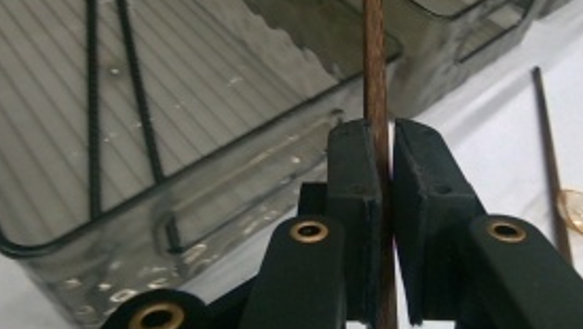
Prompt: I need the actual distance from the spot at (575, 104) to the reddish-brown chopstick at (372, 34), not the on-screen one. Report lengths in cm.
Response: Somewhere around 23.6 cm.

Prompt: Distance of the spot at (224, 222) from the lens in cm?
Response: 18.2 cm, roughly.

Prompt: The reddish-brown chopstick at (372, 34) is how far from the camera in cm?
Response: It's 12.7 cm away.

Prompt: Please identify which of the smoky grey bin at (49, 224) and the spot at (125, 30) is nearest the camera.
Response: It looks like the smoky grey bin at (49, 224) is nearer.

Prompt: Distance, the smoky grey bin at (49, 224) to the spot at (552, 163) in cm?
Response: They're about 26.1 cm apart.

